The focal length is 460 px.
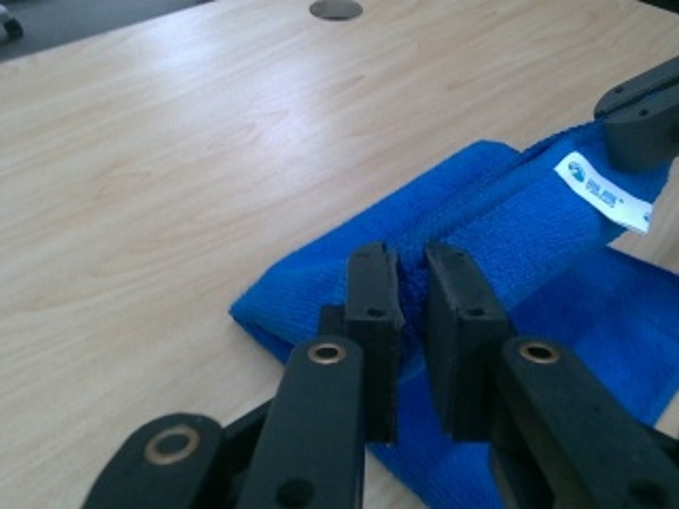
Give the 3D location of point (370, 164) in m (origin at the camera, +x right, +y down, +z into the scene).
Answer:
(0.019, -0.055, 0.278)

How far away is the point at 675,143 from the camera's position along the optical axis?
144 millimetres

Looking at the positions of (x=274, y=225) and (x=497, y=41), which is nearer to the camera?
(x=274, y=225)

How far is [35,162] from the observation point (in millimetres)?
278

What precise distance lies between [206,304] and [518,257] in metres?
0.15

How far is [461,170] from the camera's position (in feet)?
0.78

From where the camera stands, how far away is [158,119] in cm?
30.6

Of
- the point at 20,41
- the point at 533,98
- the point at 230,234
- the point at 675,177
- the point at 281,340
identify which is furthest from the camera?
the point at 20,41

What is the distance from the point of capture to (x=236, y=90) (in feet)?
1.08

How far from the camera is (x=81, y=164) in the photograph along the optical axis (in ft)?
0.91

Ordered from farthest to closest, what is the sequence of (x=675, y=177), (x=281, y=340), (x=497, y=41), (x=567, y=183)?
(x=497, y=41)
(x=675, y=177)
(x=281, y=340)
(x=567, y=183)

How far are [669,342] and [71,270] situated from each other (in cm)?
27.5

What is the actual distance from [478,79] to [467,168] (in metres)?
0.14

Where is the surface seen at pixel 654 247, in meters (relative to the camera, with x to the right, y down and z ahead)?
(0.167, -0.004, 0.236)

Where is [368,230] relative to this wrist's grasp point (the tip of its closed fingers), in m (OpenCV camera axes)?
(-0.001, -0.019, 0.107)

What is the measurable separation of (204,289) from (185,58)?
226mm

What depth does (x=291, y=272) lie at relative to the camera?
0.642 feet

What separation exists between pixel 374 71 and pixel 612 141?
23.3cm

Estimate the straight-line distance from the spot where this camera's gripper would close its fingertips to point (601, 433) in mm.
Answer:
66

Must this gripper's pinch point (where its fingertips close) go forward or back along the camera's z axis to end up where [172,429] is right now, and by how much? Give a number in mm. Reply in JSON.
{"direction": "back", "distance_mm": 55}

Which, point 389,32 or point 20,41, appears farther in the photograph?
point 20,41

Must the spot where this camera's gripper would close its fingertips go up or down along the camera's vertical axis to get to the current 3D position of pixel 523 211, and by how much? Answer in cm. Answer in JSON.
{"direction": "up", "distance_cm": 2.0}

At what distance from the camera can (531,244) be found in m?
0.12

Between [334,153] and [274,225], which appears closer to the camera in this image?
[274,225]

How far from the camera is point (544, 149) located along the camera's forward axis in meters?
0.15

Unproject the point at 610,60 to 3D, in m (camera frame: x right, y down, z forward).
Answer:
(0.223, -0.160, 0.367)

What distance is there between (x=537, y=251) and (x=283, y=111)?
9.19 inches
